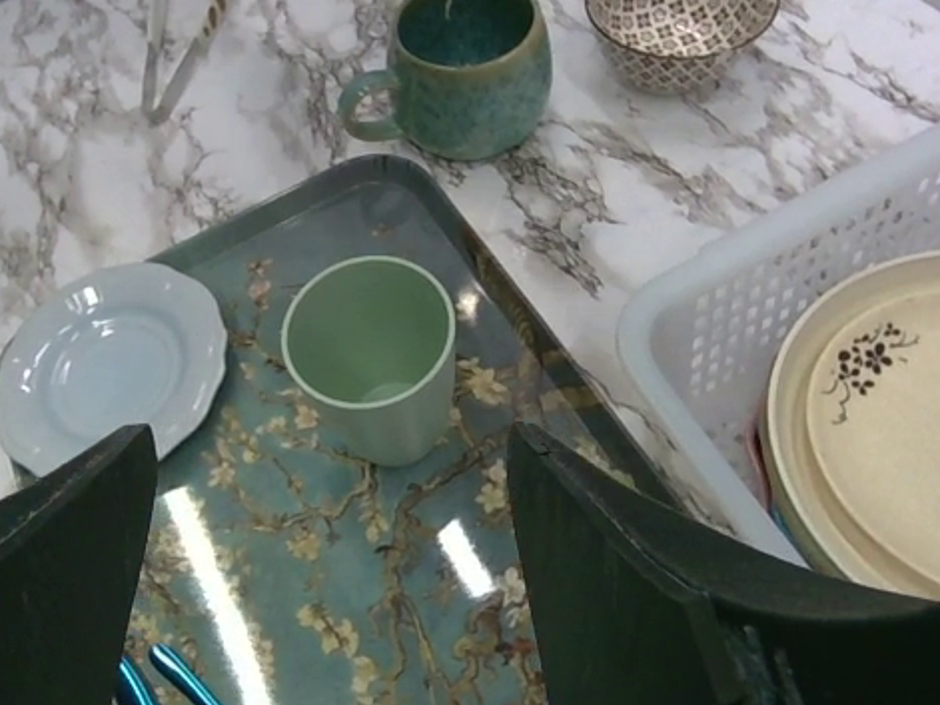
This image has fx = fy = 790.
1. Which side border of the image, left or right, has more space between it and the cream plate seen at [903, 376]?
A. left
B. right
A
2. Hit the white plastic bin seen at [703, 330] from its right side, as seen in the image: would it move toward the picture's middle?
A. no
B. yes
B
